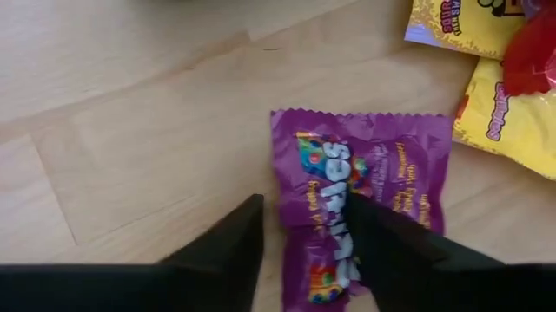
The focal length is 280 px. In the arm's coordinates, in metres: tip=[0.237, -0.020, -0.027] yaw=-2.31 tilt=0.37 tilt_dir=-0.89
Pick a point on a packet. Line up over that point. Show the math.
Packet: pixel (382, 173)
Where the gripper would land: (306, 207)
Offset right in the picture: about 0.022 m
Offset up in the picture: about 0.015 m
Picture right, in the arm's axes = (cos(yaw), sin(yaw)) = (cos(-2.31), sin(-2.31)) = (-0.674, -0.739)
Picture up, in the arm's axes = (-sin(yaw), cos(yaw)) = (0.739, -0.674)
Move = offset right * picture right + offset up * picture up = 0.022 * (-0.674, -0.739) + 0.015 * (0.739, -0.674) = (-0.004, -0.026) m
Goal = tip + move = (0.237, -0.020) + (-0.004, -0.026) = (0.233, -0.046) m
Distance to move = sqrt((-0.004)^2 + (-0.026)^2) = 0.026 m
Lined up to begin with (within 0.02 m)? 0.026 >= 0.02, so no
